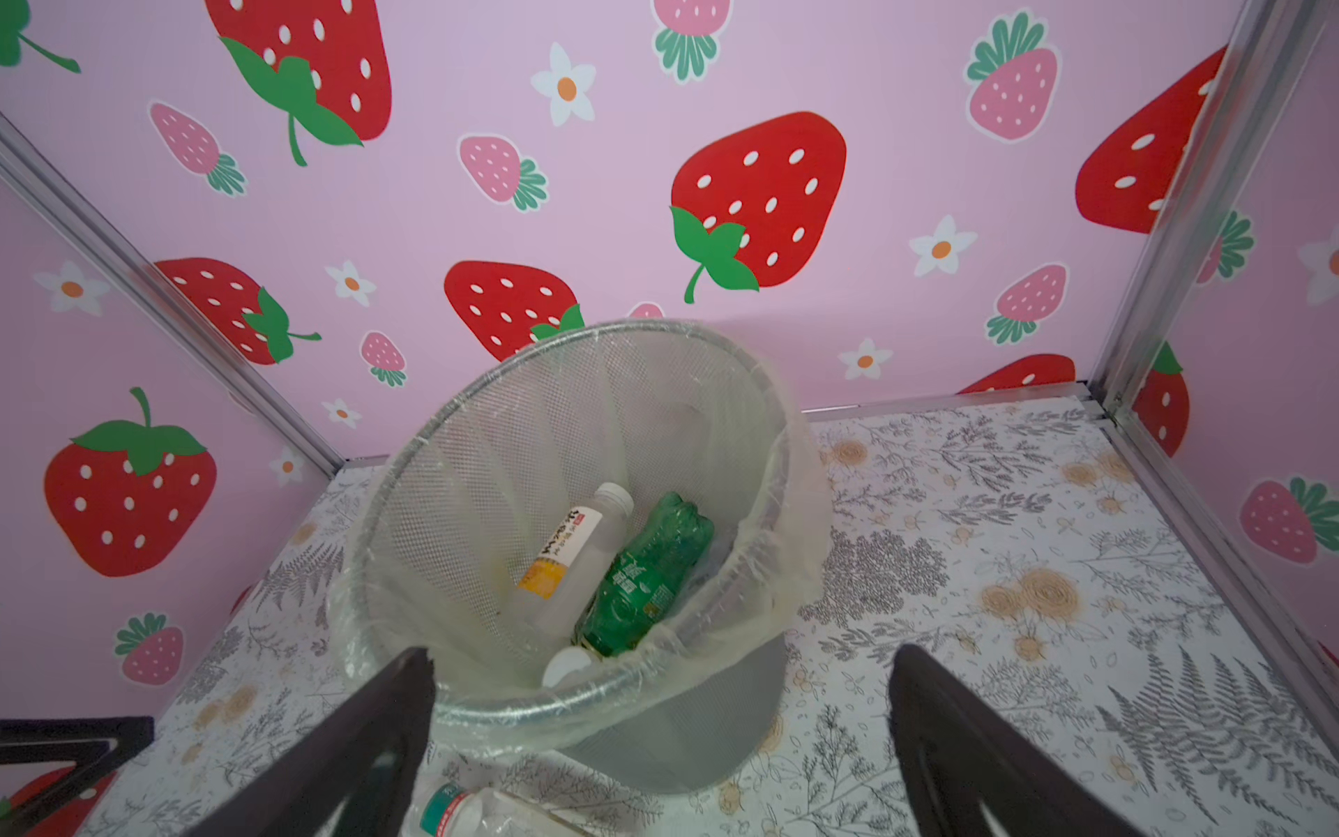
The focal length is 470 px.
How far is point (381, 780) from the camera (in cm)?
8.2
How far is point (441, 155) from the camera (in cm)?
50.9
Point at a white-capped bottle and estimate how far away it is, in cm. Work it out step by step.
Pixel: (551, 597)
Edges: (527, 642), (617, 485)
Apparent size = sqrt((617 - 527)^2 + (642 - 485)^2) = 181 px
Actual size ≈ 15.1 cm
Depth = focal length * actual size / apparent size = 470 * 15.1 / 181 = 39.2 cm
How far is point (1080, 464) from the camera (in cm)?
49.5
